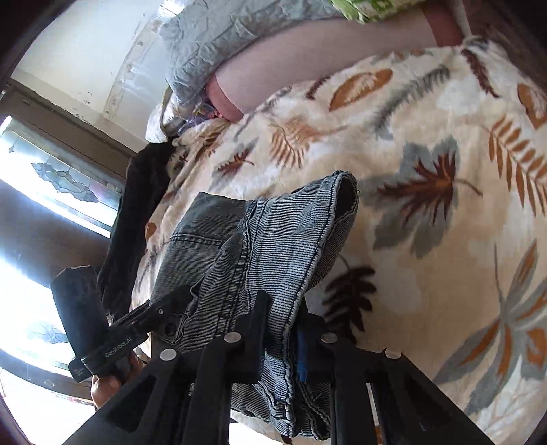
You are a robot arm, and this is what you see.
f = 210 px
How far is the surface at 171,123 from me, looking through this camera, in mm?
643 mm

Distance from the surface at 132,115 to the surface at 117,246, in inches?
35.7 in

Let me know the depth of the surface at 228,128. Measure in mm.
579 mm

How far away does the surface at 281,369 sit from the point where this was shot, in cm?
9.4 cm

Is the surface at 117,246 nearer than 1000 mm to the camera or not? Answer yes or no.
Yes

